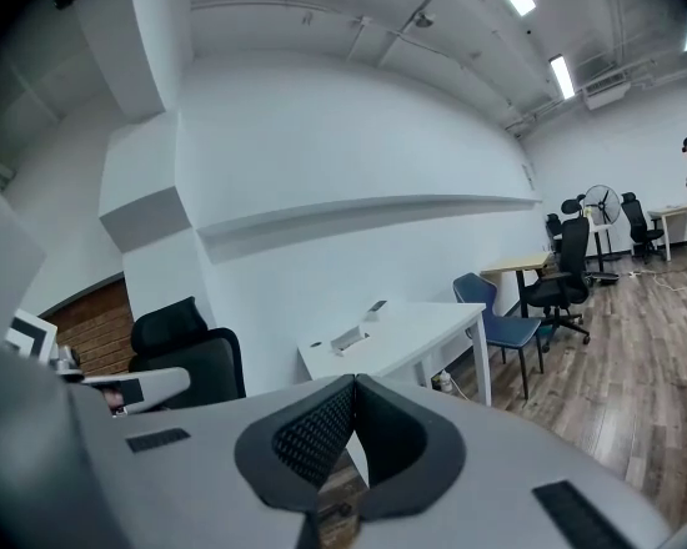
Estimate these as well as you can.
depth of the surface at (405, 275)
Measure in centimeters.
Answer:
The depth is 119.0cm.
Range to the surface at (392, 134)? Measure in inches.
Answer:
45.1in.
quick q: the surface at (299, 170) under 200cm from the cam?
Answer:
Yes.
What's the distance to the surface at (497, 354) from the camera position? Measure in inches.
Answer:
Depth: 45.9in.
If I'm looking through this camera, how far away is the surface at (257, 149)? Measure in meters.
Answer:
It's roughly 0.828m from the lens.
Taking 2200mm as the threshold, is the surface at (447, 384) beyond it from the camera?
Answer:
No.
